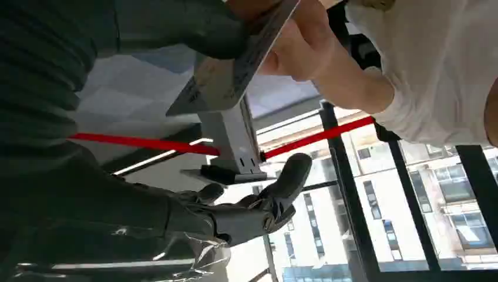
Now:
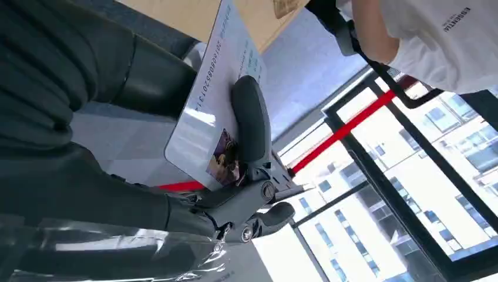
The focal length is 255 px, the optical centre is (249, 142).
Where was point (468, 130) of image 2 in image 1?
[451, 161]
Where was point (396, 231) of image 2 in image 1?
[351, 229]
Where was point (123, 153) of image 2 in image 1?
[116, 83]
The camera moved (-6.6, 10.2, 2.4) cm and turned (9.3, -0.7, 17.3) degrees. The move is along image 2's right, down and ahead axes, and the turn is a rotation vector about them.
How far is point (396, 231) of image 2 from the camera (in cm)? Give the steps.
In image 1: (351, 229)
Lens distortion: small
With the camera's turn undone = (351, 229) rotated by (-9.3, 0.7, -17.3) degrees = (390, 240)
Shift in y = 240 - 231 = 9 px, too small to triangulate
Depth: about 312.1 cm
